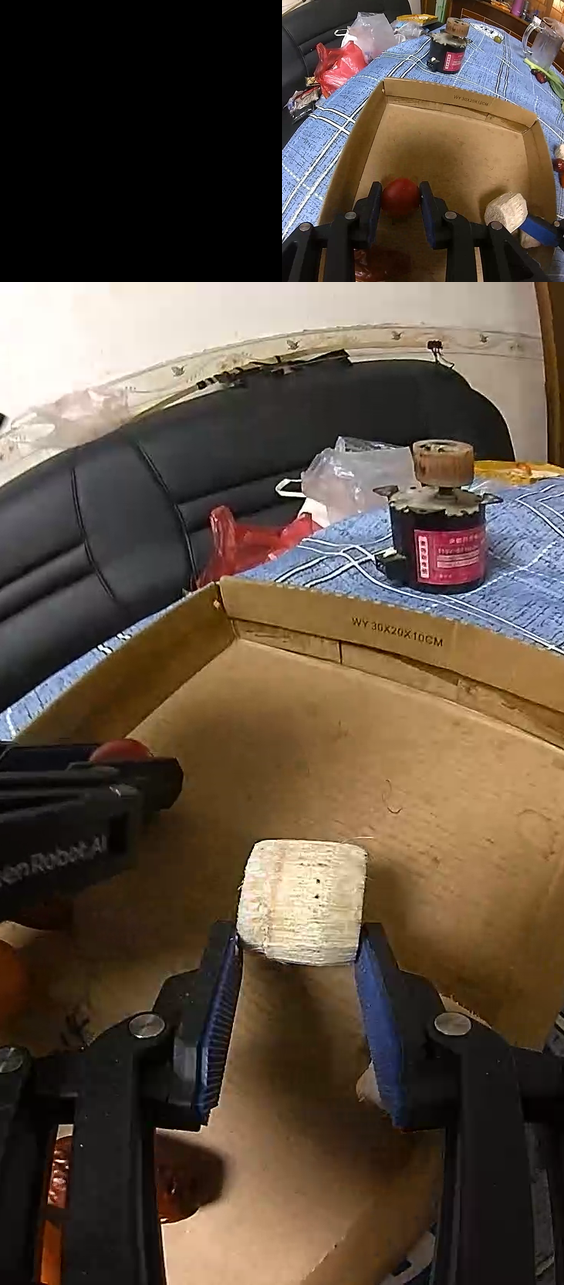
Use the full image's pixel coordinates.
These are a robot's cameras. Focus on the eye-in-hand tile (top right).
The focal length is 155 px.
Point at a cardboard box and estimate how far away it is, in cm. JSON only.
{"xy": [458, 142], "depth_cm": 15.7}
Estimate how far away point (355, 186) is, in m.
0.13
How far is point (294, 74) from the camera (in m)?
0.62
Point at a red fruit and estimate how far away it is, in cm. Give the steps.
Position in the image: (400, 196)
Edges: (386, 211), (416, 183)
Size in the image = sqrt((416 - 386)^2 + (211 - 183)^2) = 41 px
True size: about 3.0 cm
Depth = focal length * true size / size in the image = 155 * 3.0 / 41 = 11.3 cm
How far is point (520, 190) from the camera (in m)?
0.13
